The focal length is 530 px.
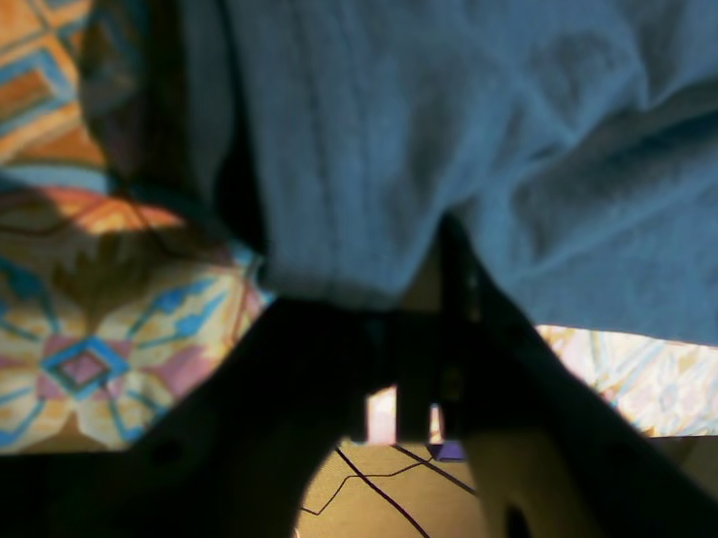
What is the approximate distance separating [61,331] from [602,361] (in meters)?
0.176

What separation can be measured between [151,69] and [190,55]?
0.011 meters

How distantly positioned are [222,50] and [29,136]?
0.123ft

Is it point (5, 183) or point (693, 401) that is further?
point (693, 401)

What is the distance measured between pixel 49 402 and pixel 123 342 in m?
0.020

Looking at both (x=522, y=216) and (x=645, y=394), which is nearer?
(x=522, y=216)

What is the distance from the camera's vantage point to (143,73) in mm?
100

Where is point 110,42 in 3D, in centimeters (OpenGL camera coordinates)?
(-4.2, 3.9, -9.6)

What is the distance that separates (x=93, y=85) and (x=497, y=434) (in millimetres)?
91

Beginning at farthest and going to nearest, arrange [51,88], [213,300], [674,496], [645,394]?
1. [645,394]
2. [213,300]
3. [51,88]
4. [674,496]

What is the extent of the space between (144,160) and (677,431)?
0.280m

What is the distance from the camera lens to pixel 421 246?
10.3 cm

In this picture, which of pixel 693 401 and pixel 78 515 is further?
pixel 693 401

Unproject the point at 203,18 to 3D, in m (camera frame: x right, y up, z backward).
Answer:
(-0.025, 0.042, -0.091)

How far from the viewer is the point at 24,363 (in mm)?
113

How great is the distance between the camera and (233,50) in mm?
91

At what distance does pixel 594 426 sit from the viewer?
66 mm

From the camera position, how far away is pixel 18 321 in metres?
0.109

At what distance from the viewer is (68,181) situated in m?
0.102

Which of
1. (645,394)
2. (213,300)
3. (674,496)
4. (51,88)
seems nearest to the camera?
(674,496)

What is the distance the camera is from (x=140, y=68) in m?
0.099

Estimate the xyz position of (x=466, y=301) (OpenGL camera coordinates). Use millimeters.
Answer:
(19, -6, -91)

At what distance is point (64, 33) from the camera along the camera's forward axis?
93mm
